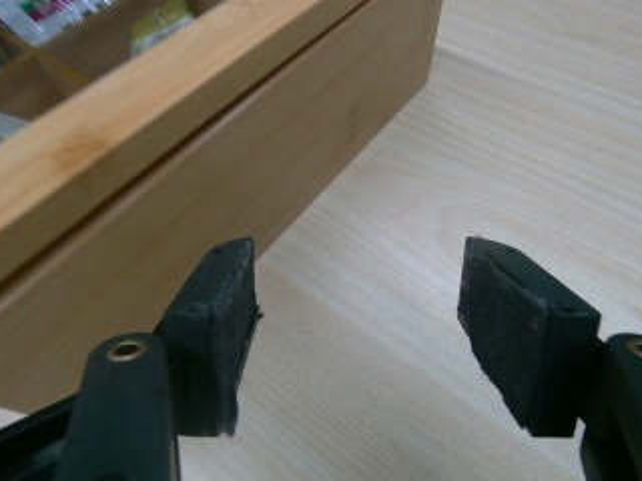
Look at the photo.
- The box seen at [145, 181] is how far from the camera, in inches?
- It's roughly 4.5 inches from the lens.
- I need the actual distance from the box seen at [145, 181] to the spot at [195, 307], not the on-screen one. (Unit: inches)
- Roughly 2.3 inches.
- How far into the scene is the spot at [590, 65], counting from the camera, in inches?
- 9.6 inches, roughly.
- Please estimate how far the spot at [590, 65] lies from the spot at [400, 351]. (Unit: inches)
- Somewhere around 8.0 inches.
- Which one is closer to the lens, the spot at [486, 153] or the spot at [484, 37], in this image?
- Should be the spot at [486, 153].
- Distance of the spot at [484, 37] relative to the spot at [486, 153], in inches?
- Just about 3.7 inches.
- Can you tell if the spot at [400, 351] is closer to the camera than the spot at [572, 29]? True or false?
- True.
